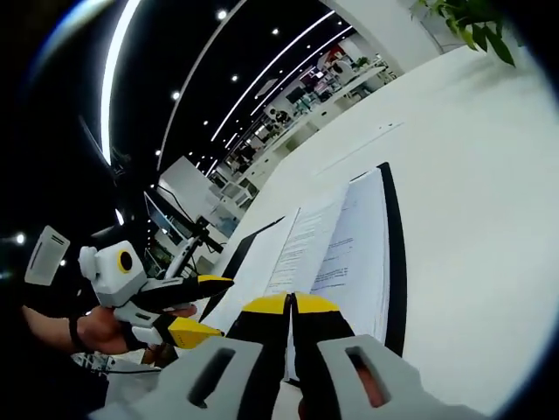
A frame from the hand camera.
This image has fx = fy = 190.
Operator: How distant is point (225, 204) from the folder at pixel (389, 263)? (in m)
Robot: 3.701m
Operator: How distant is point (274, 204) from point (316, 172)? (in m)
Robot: 0.175m
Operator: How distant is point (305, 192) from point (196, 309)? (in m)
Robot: 0.362m
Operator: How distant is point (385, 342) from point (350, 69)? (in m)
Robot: 4.688m
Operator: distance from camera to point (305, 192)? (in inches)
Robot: 18.4in
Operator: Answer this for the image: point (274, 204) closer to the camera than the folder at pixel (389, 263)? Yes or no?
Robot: no
